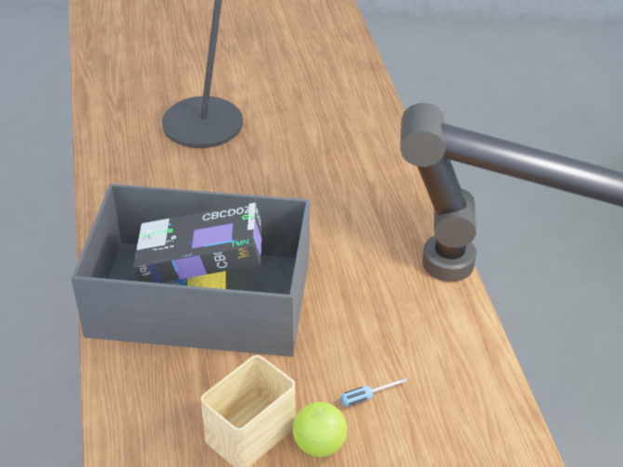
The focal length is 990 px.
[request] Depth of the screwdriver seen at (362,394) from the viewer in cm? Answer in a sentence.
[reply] I'd say 132 cm.
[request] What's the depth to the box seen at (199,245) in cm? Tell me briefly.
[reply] Somewhere near 137 cm.
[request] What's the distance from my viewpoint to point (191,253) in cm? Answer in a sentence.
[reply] The camera is 136 cm from point (191,253).
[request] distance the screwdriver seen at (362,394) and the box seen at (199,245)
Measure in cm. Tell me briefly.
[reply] Just about 30 cm.
